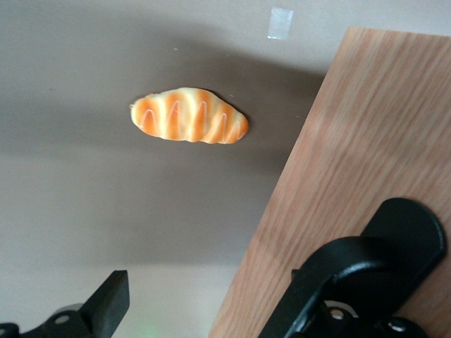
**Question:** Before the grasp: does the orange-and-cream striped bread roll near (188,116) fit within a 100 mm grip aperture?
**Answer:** Yes

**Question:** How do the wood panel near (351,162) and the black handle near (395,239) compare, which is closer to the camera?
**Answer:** The black handle

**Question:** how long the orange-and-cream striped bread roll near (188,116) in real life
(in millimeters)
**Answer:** ~135 mm

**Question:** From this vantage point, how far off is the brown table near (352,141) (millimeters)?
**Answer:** ~134 mm

